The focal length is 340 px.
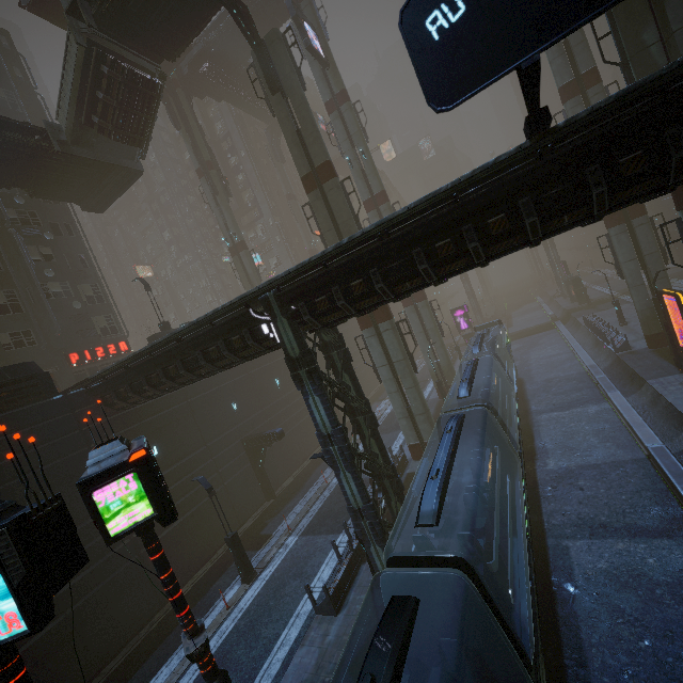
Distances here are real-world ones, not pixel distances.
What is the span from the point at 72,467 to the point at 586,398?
3051 centimetres

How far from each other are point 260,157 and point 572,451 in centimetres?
6391

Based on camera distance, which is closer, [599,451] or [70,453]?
[70,453]

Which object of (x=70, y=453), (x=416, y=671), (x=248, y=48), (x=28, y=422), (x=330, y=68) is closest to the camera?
(x=416, y=671)

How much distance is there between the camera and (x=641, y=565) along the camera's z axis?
37.2 ft

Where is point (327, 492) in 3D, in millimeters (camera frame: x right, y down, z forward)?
(-955, 10011, 22641)

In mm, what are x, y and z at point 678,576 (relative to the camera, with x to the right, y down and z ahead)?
(10437, 7294, 10586)

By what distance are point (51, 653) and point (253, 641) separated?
27.7ft

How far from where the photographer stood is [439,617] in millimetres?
7141

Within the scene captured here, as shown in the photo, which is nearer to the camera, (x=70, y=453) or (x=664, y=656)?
(x=664, y=656)

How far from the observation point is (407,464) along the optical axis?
22.0m

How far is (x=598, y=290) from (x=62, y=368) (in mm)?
65419

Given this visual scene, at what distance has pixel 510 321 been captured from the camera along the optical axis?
2361 inches

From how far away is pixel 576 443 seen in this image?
19078 mm

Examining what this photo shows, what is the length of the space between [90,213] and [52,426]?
248ft

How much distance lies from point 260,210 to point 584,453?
180 feet

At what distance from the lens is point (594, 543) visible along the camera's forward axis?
41.9ft

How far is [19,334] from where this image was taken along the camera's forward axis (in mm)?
25250

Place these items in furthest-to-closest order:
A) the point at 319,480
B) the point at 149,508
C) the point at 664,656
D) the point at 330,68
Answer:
the point at 330,68 > the point at 319,480 > the point at 664,656 > the point at 149,508

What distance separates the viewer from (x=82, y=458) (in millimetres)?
16531

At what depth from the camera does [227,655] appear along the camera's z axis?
13.0 meters

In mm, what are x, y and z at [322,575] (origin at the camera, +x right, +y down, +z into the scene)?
(-830, 10407, 15172)

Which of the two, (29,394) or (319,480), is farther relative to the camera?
(319,480)
